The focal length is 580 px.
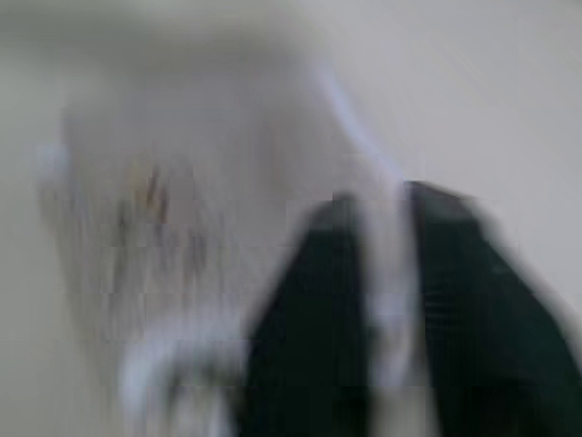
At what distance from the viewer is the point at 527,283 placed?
0.071 m

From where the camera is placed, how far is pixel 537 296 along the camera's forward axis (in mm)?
71

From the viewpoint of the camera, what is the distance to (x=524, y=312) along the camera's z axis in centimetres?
6.6

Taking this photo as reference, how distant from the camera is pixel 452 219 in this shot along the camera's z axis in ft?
0.259

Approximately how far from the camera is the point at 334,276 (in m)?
0.073

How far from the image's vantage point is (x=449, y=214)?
8.1 centimetres

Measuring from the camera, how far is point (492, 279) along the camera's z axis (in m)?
0.069

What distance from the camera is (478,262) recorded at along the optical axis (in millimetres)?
71
